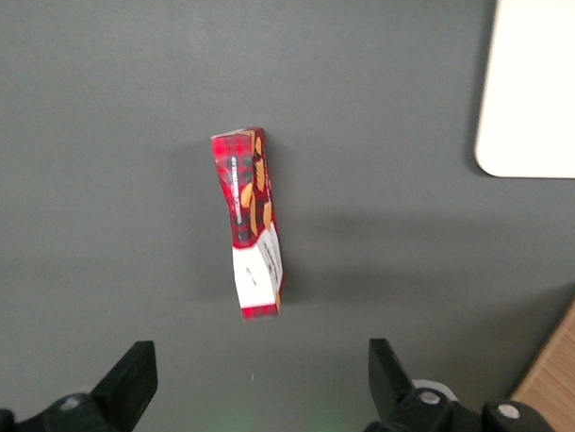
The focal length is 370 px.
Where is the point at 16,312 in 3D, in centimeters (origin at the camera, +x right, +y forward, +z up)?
(-41.0, 54.5, -14.6)

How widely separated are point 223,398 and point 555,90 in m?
0.633

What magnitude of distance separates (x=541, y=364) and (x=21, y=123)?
2.561 ft

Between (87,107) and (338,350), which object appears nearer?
(87,107)

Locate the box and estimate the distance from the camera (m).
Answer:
(252, 222), 0.419 m

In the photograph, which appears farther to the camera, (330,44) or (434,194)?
(434,194)

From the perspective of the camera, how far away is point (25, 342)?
0.558m

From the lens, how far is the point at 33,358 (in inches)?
22.28

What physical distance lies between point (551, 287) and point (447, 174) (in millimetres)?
232

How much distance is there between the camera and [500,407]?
0.313 ft

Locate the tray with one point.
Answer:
[539, 87]

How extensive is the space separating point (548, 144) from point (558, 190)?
2.52 inches

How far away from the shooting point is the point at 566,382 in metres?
0.471

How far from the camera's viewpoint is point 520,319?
530 millimetres

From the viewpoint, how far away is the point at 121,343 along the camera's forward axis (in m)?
0.555

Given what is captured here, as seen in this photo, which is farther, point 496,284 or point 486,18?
point 496,284

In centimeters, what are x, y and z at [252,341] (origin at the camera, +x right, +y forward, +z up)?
(-5.4, 54.9, -19.1)

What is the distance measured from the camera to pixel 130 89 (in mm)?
459

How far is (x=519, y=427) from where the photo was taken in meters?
0.087
